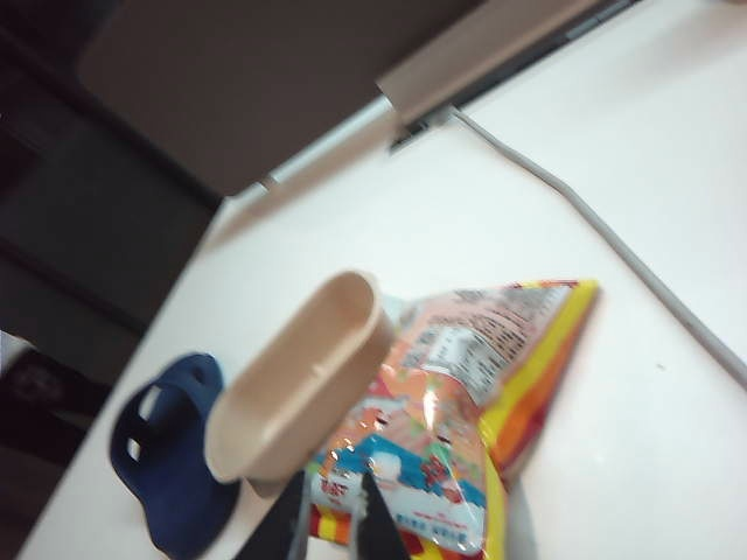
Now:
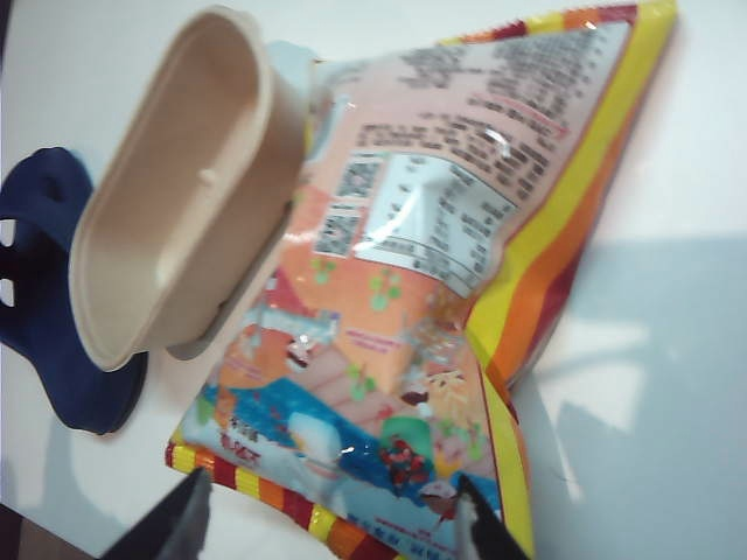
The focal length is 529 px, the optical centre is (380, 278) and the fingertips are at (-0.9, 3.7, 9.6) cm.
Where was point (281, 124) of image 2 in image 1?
[381, 328]
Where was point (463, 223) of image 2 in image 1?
[478, 364]
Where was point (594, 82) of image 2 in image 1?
[550, 309]
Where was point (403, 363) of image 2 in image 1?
[439, 418]
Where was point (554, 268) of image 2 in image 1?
[532, 406]
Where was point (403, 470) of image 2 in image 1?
[433, 474]
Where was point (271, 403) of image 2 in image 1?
[361, 451]
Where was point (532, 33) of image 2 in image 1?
[522, 287]
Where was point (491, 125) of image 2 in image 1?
[495, 320]
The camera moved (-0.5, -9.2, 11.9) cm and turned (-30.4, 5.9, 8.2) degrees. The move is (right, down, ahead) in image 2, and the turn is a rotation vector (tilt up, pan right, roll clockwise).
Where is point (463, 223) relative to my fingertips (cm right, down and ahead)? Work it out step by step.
Match in image 1: (478, 364)
Lens distortion: small
With the camera's turn undone = (478, 364) rotated by (30.4, -5.9, -8.2) degrees = (416, 63)
Parallax in y = 63 − 223 = -160 px
Pixels from centre = 63 − 278 = -215 px
Depth = (focal length × move down − pixels from centre × move ahead) / parallax = (529 × (-9.2) − (-215) × 11.9) / (-160) = (-4866.8 − (-2558.5)) / (-160) = -2308.3 / (-160) = 14.4 cm
Right of the camera = (x − centre x) × depth / focal length = (463 − 380) × 14.4 / 529 = 2.3 cm
Down from the camera = (y − centre y) × depth / focal length = (223 − 278) × 14.4 / 529 = -1.5 cm
Offset = (right, down, depth) − fingertips = (2.3, -1.5, 14.4) − (-0.9, 3.7, 9.6) = (3.2, -5.2, 4.8) cm
Between the fingers? no
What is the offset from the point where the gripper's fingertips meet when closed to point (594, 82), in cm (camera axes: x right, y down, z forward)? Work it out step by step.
Match in image 1: (550, 309)
Lens distortion: small
With the camera's turn undone = (550, 309) rotated by (30.4, -5.9, -8.2) degrees = (490, -13)
Parallax in x = 490 − 594 = -104 px
Pixels from centre = 490 − 380 = 110 px
Depth = (focal length × move right − pixels from centre × move ahead) / parallax = (529 × (-0.5) − 110 × 11.9) / (-104) = (-264.5 − 1309) / (-104) = -1573.5 / (-104) = 15.1 cm
Right of the camera = (x − centre x) × depth / focal length = (594 − 380) × 15.1 / 529 = 6.1 cm
Down from the camera = (y − centre y) × depth / focal length = (82 − 278) × 15.1 / 529 = -5.6 cm
Offset = (right, down, depth) − fingertips = (6.1, -5.6, 15.1) − (-0.9, 3.7, 9.6) = (7.0, -9.3, 5.5) cm
Between the fingers? no
